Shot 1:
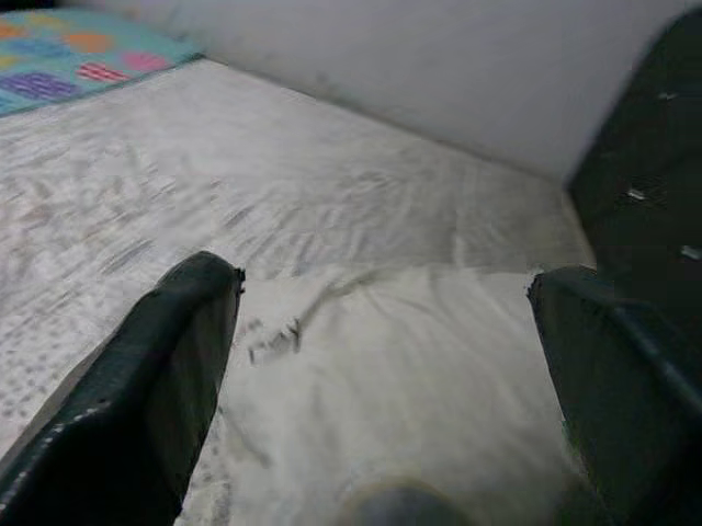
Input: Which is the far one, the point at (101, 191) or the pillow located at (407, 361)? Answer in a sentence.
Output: Between the point at (101, 191) and the pillow located at (407, 361), the one lying at greater depth is the point at (101, 191).
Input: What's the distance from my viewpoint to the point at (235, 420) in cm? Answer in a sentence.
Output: In camera coordinates, the point at (235, 420) has a depth of 37.1 cm.
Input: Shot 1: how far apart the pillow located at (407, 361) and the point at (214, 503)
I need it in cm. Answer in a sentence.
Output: The distance of the pillow located at (407, 361) from the point at (214, 503) is about 21.8 cm.
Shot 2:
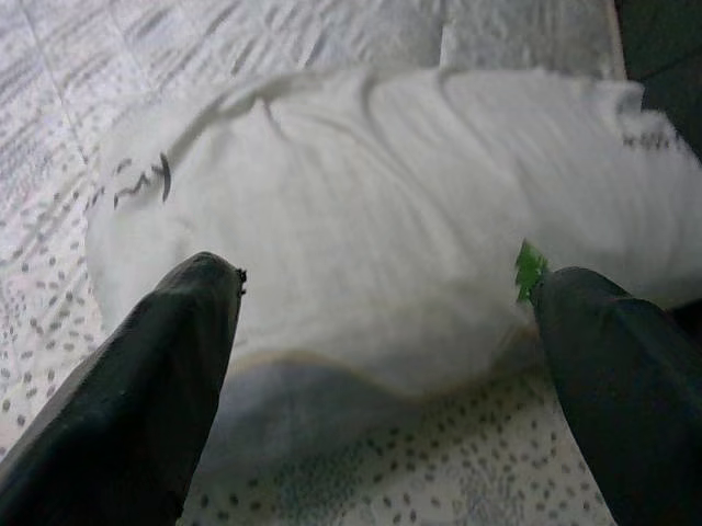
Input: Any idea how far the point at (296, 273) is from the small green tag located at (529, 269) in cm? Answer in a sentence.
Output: The point at (296, 273) and the small green tag located at (529, 269) sit about 16.7 cm from each other.
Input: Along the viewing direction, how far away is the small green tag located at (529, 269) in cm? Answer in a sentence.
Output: In camera coordinates, the small green tag located at (529, 269) has a depth of 32.1 cm.
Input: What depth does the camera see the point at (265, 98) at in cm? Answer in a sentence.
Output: The distance between the camera and the point at (265, 98) comes out to 35.2 cm.
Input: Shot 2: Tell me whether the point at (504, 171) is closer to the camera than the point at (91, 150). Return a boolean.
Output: True
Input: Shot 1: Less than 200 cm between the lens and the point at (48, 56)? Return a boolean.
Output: True
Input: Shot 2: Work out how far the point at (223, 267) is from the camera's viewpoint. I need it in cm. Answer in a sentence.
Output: The point at (223, 267) lies at roughly 9.5 cm from the camera.
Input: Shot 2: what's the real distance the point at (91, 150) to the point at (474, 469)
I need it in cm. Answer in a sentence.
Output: From the point at (91, 150) to the point at (474, 469) it is 49.5 cm.
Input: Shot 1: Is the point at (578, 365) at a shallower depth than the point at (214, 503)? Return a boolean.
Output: True
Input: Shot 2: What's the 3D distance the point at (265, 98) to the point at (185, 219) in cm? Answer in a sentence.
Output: Taking depth into account, the point at (265, 98) and the point at (185, 219) are 12.5 cm apart.
